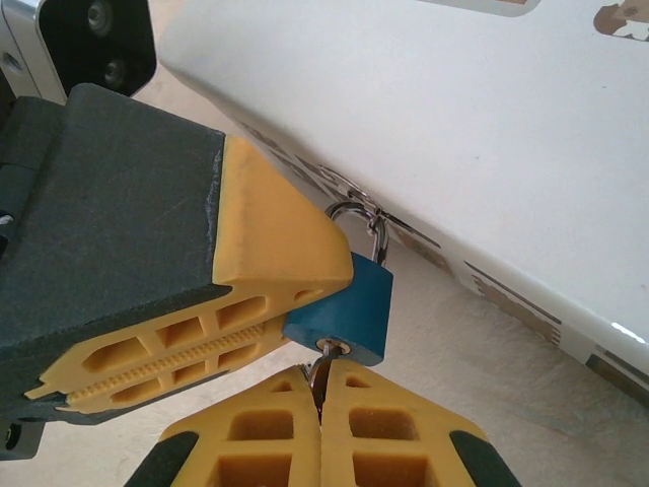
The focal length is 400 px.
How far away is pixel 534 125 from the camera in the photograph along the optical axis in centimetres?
8.3

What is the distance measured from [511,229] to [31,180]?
0.303ft

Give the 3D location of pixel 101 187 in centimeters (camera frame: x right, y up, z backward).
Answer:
(-3.9, 1.0, -7.0)

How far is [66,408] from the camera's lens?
0.08 metres

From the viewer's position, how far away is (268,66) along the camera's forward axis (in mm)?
127

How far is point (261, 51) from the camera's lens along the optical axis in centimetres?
13.1

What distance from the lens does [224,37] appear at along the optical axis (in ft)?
0.46

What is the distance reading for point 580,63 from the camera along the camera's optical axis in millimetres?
82

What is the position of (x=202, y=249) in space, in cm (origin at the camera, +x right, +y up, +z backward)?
(-2.0, -0.1, -6.8)

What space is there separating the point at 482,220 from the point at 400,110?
0.04 meters

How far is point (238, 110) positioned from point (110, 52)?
0.04 metres

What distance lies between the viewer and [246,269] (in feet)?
0.23

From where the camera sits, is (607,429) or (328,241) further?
(607,429)

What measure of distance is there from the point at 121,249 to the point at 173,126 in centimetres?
3.0

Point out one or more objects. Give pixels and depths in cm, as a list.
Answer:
- key [322,363]: 9.1 cm

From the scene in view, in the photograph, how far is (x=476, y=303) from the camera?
0.512 feet

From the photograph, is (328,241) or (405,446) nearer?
(405,446)

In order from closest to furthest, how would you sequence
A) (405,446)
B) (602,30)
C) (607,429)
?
(405,446) → (602,30) → (607,429)
